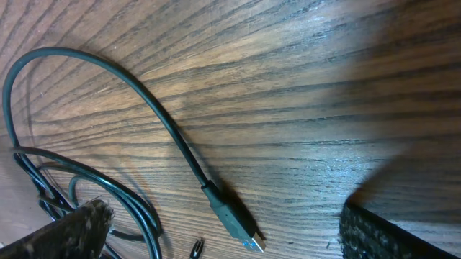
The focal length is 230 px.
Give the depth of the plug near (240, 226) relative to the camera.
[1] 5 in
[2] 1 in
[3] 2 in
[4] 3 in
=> [1]
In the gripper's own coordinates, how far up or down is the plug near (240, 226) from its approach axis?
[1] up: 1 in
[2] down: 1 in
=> [2]
